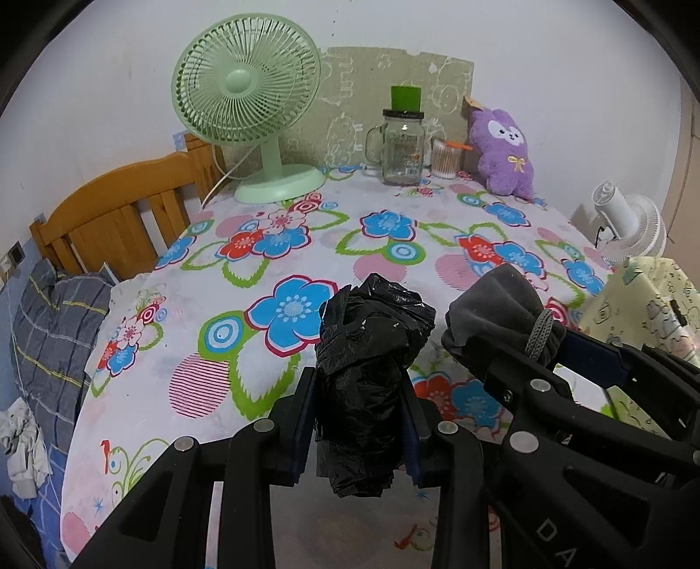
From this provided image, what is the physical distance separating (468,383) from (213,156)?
0.599 metres

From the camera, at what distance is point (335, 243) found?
0.305 meters

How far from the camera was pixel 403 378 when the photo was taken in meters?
0.101

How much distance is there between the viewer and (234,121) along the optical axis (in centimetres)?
27.3

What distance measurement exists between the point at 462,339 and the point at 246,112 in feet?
1.197

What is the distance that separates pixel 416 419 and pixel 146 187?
0.732 metres

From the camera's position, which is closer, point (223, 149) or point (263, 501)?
point (263, 501)

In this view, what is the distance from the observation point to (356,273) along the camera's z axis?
10.41 inches

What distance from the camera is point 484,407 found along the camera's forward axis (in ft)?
0.528

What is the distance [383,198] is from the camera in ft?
1.307

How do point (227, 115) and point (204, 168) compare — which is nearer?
point (227, 115)

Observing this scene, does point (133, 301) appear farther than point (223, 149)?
No

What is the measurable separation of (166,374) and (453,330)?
216 millimetres

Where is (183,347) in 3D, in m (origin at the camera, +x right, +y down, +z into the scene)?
(-0.149, 0.037, 0.201)

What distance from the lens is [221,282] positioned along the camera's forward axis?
26.1 centimetres

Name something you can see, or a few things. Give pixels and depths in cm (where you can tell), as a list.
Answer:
- pouch (503, 320): 10.4 cm
- crumpled black plastic bag (372, 350): 10.0 cm
- glass mug jar (403, 149)
- green desk fan (250, 114): 27.4 cm
- flowered tablecloth (263, 245): 30.9 cm

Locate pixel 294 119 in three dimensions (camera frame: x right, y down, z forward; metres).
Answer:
(-0.084, -0.267, 0.313)

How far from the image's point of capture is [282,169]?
43.2 cm
